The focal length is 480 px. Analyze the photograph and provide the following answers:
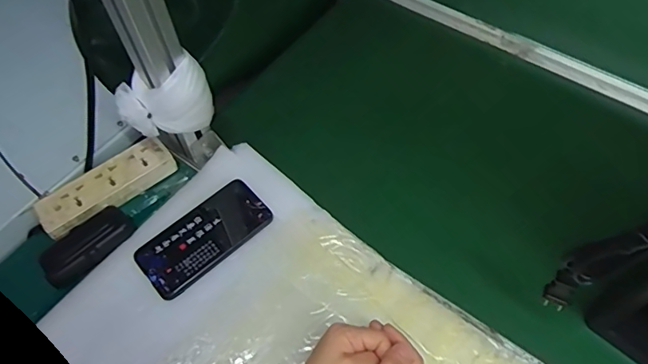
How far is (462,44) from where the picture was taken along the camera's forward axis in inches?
29.30

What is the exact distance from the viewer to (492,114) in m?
0.759

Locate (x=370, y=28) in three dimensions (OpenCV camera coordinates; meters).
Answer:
(0.075, -0.245, 0.763)

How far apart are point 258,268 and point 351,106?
1.088 feet

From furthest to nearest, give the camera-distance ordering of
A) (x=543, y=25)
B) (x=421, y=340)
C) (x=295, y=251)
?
(x=543, y=25), (x=295, y=251), (x=421, y=340)

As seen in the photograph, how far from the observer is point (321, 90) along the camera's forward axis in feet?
2.467

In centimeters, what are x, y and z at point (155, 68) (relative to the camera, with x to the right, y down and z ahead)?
(-18.0, -12.2, 51.1)

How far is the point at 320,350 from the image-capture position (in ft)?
1.435

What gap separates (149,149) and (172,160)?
0.035 m

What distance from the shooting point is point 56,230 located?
22.51 inches

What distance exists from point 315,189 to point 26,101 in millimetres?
547

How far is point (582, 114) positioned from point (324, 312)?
49.6 cm

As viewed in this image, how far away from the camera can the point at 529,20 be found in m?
0.951

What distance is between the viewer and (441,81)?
0.760 m

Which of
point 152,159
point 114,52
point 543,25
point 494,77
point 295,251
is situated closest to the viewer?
point 295,251

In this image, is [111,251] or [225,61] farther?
[225,61]

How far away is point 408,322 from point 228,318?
19.8cm

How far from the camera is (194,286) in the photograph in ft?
1.787

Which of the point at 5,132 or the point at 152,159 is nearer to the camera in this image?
the point at 152,159

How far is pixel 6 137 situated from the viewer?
0.873 metres

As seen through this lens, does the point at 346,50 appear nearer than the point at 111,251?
No

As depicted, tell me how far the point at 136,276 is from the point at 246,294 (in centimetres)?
12.9

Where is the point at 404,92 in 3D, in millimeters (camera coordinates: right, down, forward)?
(129, -144, 768)
